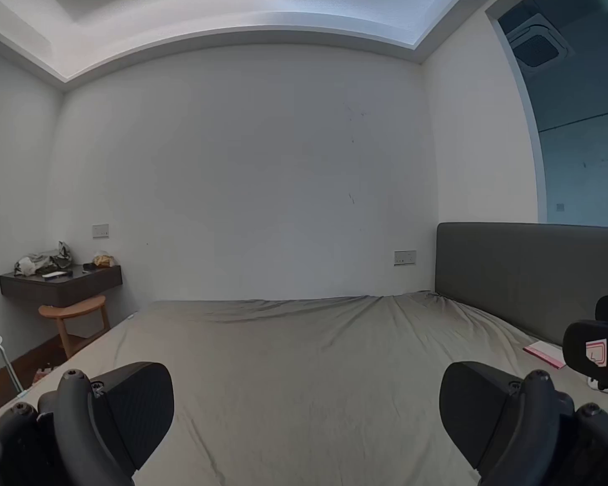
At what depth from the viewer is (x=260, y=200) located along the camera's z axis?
1436 millimetres

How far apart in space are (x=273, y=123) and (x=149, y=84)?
1081 millimetres

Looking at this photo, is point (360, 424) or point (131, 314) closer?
point (360, 424)

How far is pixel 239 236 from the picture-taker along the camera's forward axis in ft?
4.72

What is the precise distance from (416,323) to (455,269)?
544 millimetres

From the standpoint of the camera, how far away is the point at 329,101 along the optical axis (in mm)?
1427

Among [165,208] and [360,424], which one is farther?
[165,208]

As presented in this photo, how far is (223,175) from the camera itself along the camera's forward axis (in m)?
1.41

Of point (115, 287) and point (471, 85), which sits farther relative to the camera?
point (115, 287)

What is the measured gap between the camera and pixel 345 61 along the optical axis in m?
1.41

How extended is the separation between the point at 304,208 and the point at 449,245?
3.253ft

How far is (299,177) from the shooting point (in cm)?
144.8

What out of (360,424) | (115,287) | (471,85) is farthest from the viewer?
(115,287)

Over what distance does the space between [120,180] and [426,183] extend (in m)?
2.20

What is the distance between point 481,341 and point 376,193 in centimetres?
108.1

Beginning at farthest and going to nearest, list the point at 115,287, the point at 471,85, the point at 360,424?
the point at 115,287
the point at 471,85
the point at 360,424

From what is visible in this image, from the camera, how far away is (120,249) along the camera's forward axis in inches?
53.60

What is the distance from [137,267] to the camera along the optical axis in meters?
1.38

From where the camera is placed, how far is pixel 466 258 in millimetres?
1211

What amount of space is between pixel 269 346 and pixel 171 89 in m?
1.79

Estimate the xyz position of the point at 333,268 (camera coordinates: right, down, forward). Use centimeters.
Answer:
(18.9, 16.3, 150.4)

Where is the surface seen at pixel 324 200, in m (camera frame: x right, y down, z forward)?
(0.128, -0.270, 1.471)

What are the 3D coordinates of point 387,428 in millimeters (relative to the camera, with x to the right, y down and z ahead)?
(199, 447, 431)
